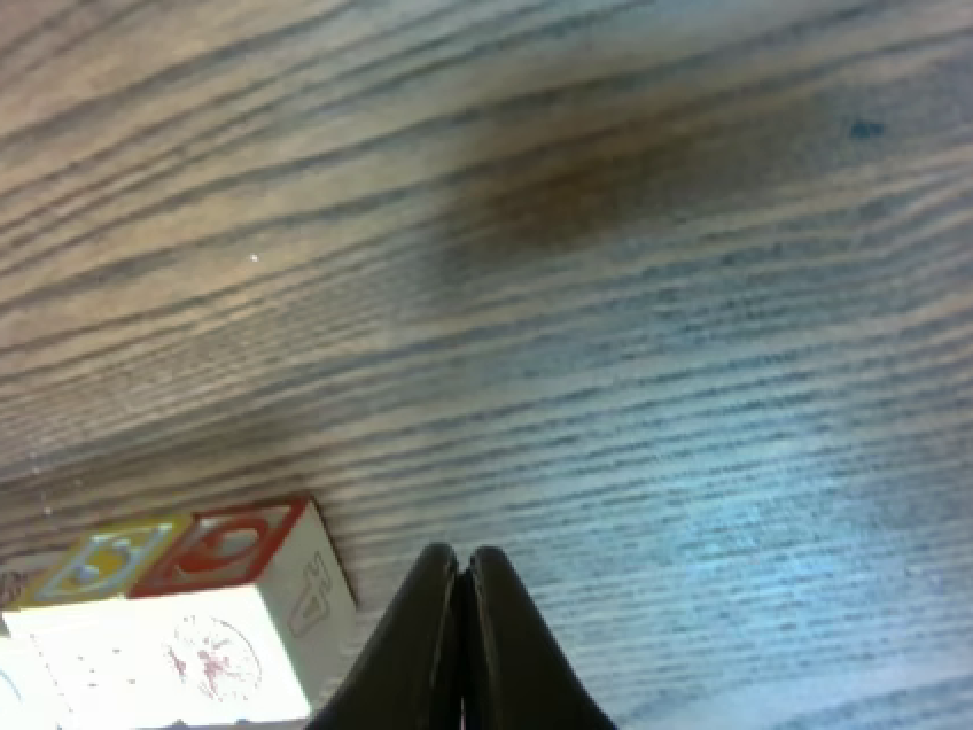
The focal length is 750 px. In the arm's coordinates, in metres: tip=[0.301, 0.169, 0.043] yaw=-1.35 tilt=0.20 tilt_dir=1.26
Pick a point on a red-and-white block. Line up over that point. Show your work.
Red-and-white block: pixel (182, 623)
Spot straight below the gripper: (507, 410)
Offset right in the image ≈ -0.056 m
Offset up in the image ≈ -0.036 m
Image right, in the arm's axes = (cos(yaw), sin(yaw)) = (cos(-1.35), sin(-1.35)) = (0.219, -0.976)
Image up, in the arm's axes = (-sin(yaw), cos(yaw)) = (0.976, 0.219)
Move = offset right · image right + offset up · image up = -0.056 · (0.219, -0.976) + (-0.036) · (0.976, 0.219) = (-0.047, 0.047) m
New position = tip + move = (0.301, 0.169) + (-0.047, 0.047) = (0.254, 0.216) m
Length of the move = √((-0.047)² + 0.047²) = 0.066 m
Lined up before the move (within 0.02 m)? 0.066 ≥ 0.02, so no
